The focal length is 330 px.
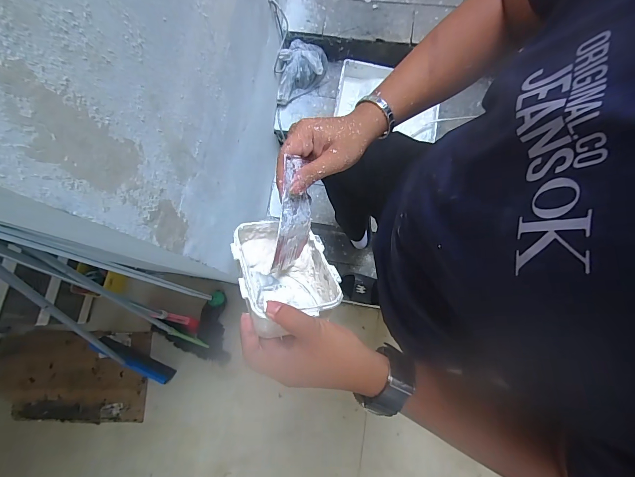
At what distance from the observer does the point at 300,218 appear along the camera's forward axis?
374mm

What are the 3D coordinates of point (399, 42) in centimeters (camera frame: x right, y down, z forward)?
(28.5, -67.6, 114.1)

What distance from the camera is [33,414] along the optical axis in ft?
4.79

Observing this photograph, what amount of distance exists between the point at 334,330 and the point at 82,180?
34.9cm

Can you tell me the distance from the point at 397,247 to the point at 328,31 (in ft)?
3.38

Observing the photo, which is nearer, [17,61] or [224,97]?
[17,61]

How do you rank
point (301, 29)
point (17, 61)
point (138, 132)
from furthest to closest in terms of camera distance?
point (301, 29)
point (138, 132)
point (17, 61)

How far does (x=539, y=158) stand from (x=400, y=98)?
7.98 inches

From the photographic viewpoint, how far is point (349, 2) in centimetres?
115.4

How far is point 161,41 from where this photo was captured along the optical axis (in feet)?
1.70

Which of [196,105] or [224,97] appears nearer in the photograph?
[196,105]

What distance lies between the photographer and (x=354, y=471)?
1.44 metres

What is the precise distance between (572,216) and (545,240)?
0.02 metres

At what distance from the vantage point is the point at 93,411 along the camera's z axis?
4.795ft

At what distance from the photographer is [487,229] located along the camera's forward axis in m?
0.25

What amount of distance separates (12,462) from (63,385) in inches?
16.31

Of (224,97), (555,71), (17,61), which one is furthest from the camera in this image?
(224,97)

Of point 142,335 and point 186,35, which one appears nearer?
point 186,35

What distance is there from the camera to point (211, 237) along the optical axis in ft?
2.60

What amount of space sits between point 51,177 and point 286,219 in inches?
10.20

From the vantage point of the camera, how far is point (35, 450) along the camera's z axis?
148.2 centimetres

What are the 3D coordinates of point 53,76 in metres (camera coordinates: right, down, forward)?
(-0.278, -0.170, 0.347)

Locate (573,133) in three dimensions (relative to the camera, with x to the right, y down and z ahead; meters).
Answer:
(0.149, -0.061, 0.192)
